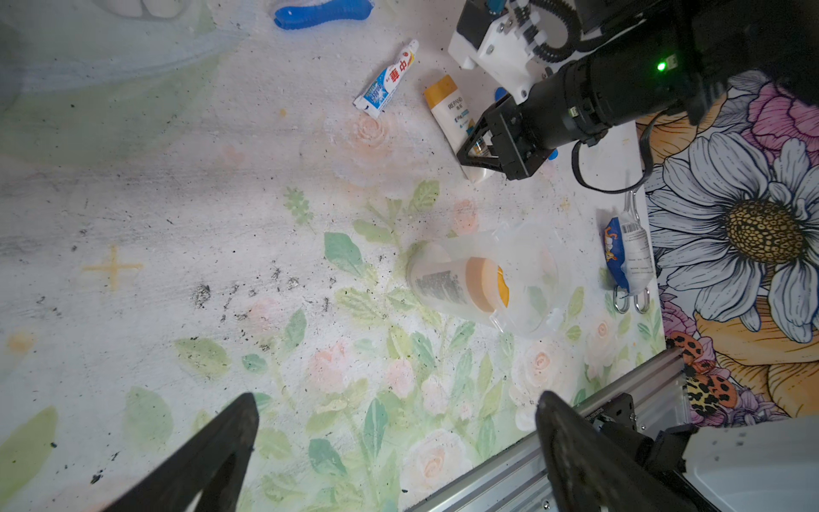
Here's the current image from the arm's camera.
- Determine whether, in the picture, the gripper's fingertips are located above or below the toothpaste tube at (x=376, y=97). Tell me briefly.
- The gripper's fingertips appear below the toothpaste tube at (x=376, y=97) in the picture.
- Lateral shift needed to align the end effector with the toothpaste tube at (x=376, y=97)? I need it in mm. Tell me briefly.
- For the toothpaste tube at (x=376, y=97): 25 millimetres to the left.
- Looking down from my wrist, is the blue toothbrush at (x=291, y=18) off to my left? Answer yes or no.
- Yes
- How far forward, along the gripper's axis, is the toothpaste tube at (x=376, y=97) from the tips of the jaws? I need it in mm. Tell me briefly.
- Close to 278 millimetres.
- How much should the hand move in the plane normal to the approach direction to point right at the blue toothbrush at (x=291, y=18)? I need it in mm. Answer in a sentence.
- The in-plane displacement from the gripper axis to the blue toothbrush at (x=291, y=18) amounts to 102 millimetres to the left and 146 millimetres up.
